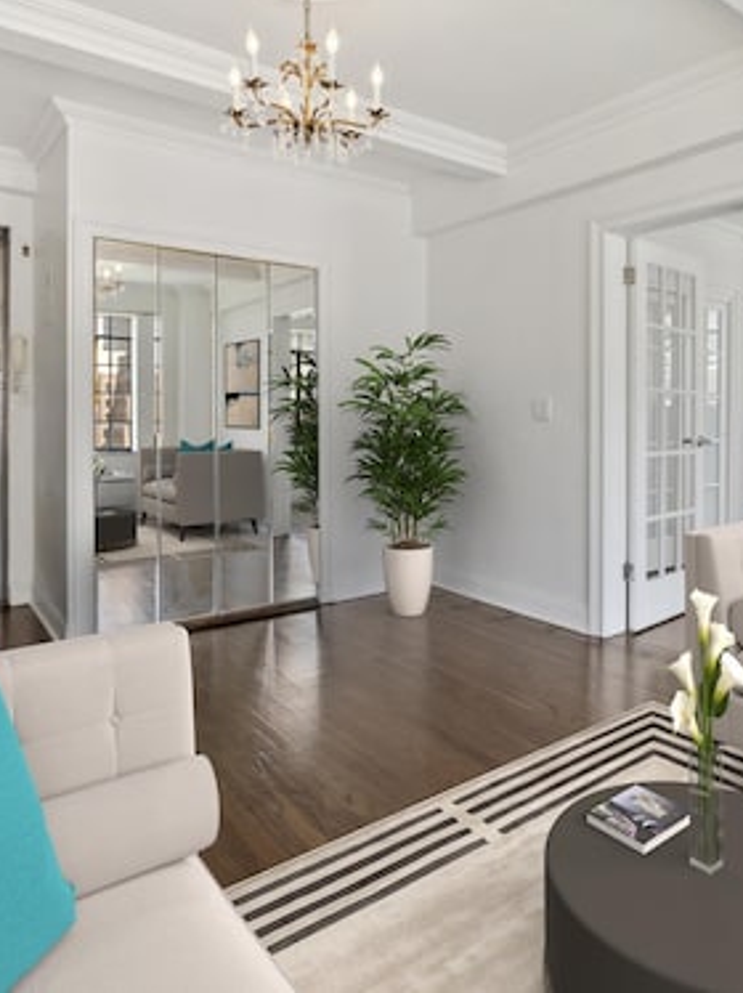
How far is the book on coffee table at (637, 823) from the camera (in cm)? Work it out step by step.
Opposite edges: (585, 818), (690, 822)
True size ≈ 22.9 cm
Size in pixels = √((690 − 585)² + (822 − 818)²) = 105 px
Focal length ≈ 770 px
Depth = focal length × true size / size in pixels = 770 × 22.9 / 105 = 167.9 cm
